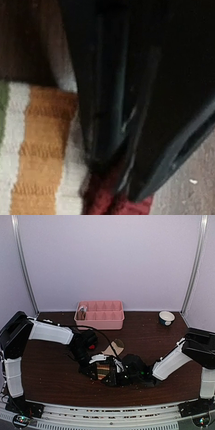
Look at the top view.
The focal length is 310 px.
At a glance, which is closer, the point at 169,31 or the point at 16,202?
the point at 169,31

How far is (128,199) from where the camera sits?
0.292 ft

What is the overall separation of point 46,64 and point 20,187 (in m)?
0.041

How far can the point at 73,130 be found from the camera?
10.0 cm

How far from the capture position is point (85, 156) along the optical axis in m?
0.099

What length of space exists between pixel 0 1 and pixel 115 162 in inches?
2.53

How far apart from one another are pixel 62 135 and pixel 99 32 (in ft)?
0.126

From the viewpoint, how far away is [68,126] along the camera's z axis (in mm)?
99

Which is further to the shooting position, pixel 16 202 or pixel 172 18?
pixel 16 202

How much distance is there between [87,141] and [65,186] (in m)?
0.018

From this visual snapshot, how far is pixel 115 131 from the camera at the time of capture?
0.305 feet

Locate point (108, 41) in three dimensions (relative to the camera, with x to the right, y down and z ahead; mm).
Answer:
(0, -16, 76)

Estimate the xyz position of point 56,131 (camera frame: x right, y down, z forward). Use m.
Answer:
(-0.016, 0.008, 0.097)

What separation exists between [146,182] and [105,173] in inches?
0.94

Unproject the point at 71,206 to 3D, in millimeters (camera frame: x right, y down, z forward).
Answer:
(-12, 32, 99)

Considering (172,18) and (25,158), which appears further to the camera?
(25,158)

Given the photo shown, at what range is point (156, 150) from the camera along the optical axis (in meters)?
0.070

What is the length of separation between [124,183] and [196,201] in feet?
0.169

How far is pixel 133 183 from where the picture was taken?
83 mm

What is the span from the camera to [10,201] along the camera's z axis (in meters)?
0.090

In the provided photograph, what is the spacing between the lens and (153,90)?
62 mm
